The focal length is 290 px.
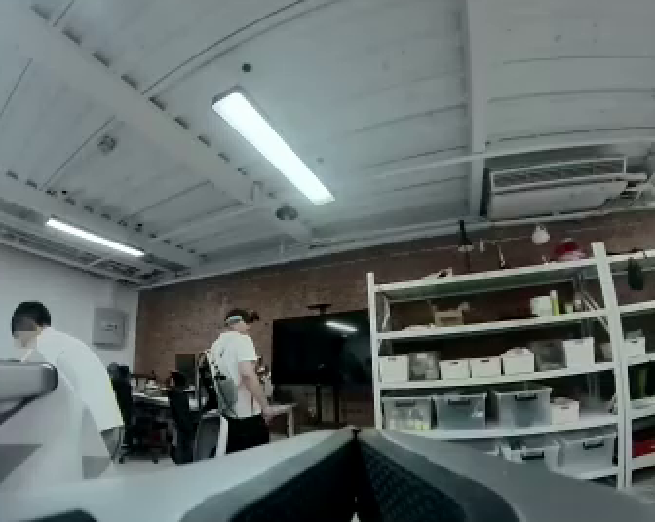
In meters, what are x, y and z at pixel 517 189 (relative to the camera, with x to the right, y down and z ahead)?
(1.611, -0.644, 2.206)

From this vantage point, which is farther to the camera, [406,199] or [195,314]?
[195,314]

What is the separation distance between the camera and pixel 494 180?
2.223 meters

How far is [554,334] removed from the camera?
7.264 feet

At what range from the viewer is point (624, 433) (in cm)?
130.7

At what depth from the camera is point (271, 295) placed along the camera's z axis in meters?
3.776

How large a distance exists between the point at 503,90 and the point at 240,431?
9.919ft

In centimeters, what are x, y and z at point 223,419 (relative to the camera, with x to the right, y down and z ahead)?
(-75.1, 108.8, 185.7)

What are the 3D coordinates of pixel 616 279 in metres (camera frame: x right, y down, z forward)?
(2.767, 0.123, 2.053)

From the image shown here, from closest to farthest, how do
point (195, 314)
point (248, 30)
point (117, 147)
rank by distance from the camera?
point (248, 30), point (117, 147), point (195, 314)

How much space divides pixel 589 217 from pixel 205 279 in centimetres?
504.6

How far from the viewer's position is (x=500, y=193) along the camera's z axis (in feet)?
7.450

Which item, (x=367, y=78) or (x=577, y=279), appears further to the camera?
(x=577, y=279)

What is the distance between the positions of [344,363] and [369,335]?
14.18 inches

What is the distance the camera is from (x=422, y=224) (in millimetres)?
3009

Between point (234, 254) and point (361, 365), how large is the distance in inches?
105.63

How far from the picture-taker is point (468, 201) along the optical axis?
9.793 feet

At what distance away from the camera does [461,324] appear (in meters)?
2.201

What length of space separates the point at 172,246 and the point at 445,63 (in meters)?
3.995

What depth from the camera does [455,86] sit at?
1684 mm

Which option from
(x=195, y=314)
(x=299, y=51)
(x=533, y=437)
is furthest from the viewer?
(x=195, y=314)

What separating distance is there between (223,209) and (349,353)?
80.63 inches

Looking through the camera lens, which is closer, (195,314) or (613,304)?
(613,304)
